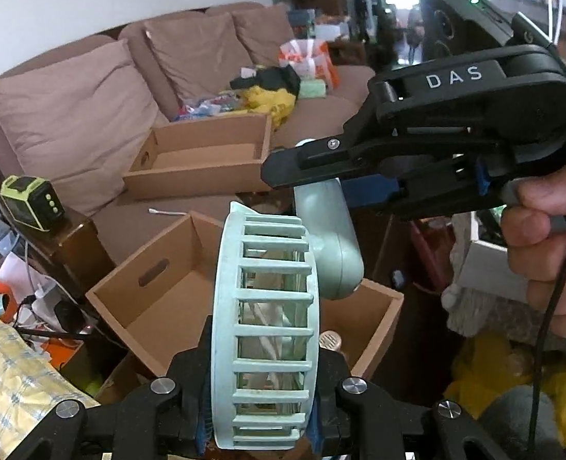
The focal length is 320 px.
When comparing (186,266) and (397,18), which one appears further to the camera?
(397,18)

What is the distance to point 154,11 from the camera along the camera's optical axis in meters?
1.210

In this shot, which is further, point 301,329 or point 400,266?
point 400,266

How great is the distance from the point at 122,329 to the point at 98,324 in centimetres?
20.6

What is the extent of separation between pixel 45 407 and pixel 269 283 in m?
0.268

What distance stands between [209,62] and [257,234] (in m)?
1.375

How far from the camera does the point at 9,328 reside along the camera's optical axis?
0.280 m

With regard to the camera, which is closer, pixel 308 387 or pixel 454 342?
pixel 308 387

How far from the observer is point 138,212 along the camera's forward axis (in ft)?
2.463

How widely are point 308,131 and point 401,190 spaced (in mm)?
915

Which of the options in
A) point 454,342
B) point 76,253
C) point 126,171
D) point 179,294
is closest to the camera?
point 76,253

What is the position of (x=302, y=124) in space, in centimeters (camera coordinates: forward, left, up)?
(107.3, -7.0, 36.9)

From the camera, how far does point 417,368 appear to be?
0.787 meters

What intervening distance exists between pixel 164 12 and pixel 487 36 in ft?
5.577

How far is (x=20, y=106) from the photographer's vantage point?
61.1 centimetres

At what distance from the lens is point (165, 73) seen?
111.3cm

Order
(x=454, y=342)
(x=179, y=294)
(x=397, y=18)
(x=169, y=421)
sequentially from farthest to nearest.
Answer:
(x=397, y=18) → (x=454, y=342) → (x=179, y=294) → (x=169, y=421)

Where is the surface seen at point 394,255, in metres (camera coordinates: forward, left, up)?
(1.144, -0.422, -0.092)

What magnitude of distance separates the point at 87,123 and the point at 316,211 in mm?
912

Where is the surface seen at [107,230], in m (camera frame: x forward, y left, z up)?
(0.708, 0.435, 0.003)

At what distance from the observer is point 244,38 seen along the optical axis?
1443mm

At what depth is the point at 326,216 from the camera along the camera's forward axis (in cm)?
12.8

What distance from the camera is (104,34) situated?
3.130 feet
